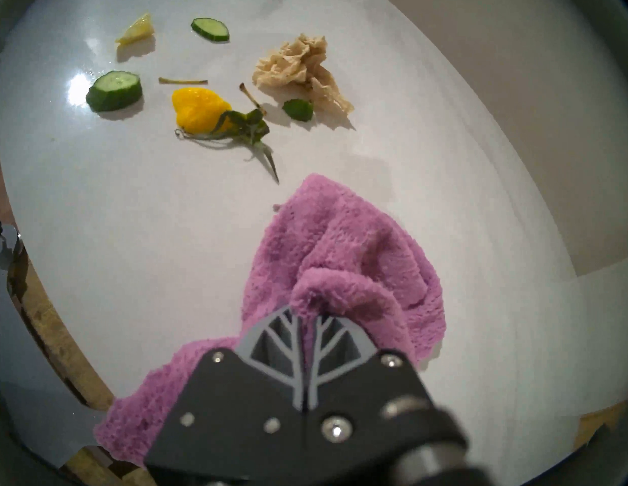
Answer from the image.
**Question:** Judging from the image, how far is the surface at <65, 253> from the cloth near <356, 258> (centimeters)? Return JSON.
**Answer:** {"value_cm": 11.7}

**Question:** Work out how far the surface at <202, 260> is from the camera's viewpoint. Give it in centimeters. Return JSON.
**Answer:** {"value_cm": 10.3}

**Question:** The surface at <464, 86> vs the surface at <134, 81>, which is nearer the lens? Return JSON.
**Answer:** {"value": "surface at <134, 81>"}

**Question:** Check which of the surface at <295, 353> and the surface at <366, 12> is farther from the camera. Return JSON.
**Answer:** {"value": "surface at <366, 12>"}

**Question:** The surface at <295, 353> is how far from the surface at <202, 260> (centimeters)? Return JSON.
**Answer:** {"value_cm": 5.7}

